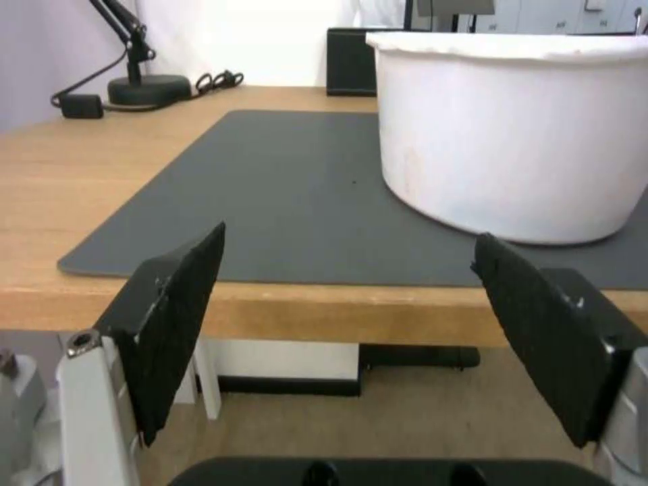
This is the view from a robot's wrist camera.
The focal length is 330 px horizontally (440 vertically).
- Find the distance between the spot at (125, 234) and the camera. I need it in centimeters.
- 22.4 centimeters
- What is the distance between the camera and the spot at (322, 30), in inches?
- 28.8 inches
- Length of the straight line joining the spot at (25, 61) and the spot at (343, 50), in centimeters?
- 77.0 centimeters
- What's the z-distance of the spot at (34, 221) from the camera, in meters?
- 0.245 meters
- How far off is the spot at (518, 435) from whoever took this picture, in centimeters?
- 100.5 centimeters
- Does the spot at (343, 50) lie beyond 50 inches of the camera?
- No
